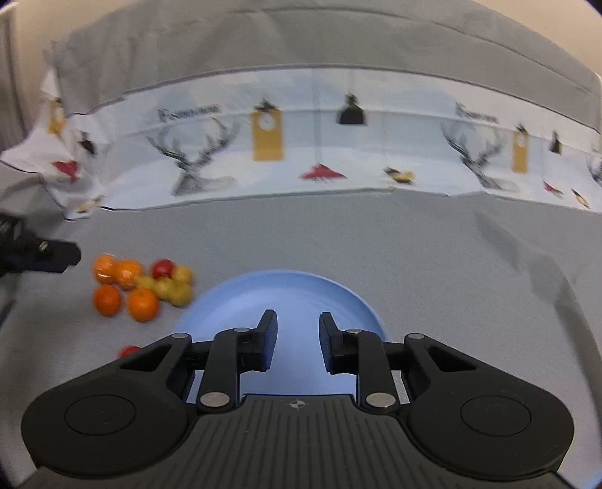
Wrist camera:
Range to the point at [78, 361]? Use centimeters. 22.5
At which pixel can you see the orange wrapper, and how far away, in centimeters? orange wrapper not visible
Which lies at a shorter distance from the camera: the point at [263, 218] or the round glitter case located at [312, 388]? not in this picture
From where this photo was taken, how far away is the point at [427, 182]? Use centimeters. 46.6
